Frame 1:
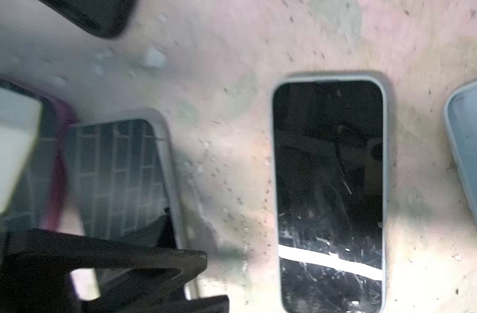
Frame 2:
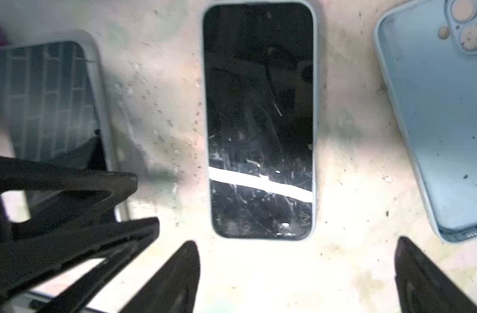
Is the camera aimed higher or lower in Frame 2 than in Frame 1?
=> Lower
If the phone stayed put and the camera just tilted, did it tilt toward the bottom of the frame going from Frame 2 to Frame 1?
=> No
